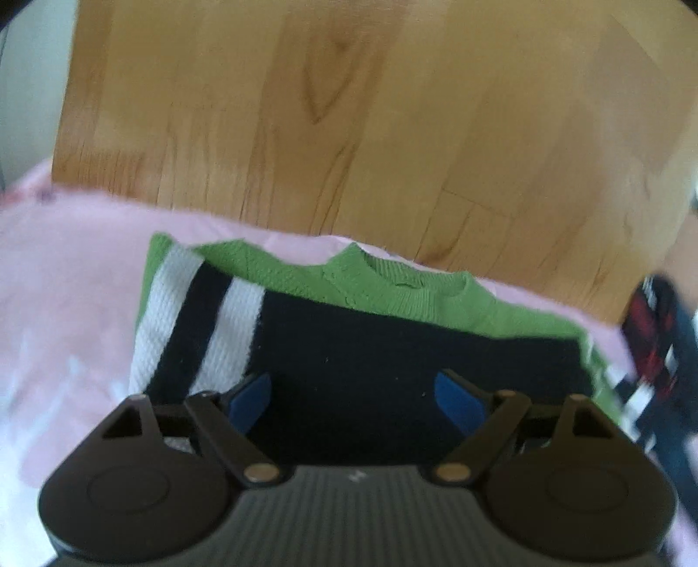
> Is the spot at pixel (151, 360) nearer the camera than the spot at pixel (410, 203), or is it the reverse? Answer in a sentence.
Of the spot at pixel (151, 360) and the spot at pixel (410, 203), the lower depth value goes to the spot at pixel (151, 360).
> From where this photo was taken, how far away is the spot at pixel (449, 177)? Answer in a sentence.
The spot at pixel (449, 177) has a depth from the camera of 0.285 m.
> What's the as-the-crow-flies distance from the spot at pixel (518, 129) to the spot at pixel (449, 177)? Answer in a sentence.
Measured in 3D, the distance from the spot at pixel (518, 129) to the spot at pixel (449, 177) is 0.085 m.
